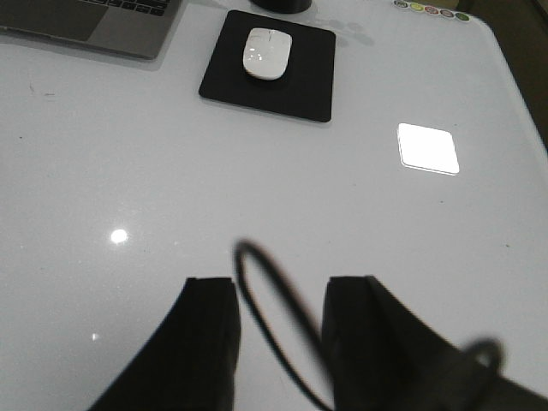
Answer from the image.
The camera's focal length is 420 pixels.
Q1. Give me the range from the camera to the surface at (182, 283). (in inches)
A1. 14.1 inches

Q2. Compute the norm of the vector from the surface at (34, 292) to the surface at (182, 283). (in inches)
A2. 4.5 inches

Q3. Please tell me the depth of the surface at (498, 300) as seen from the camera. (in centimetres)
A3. 39.7 centimetres

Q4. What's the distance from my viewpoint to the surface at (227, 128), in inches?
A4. 18.9 inches

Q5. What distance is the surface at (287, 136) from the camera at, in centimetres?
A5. 48.8 centimetres

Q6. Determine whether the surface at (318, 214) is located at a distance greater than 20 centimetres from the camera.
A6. Yes

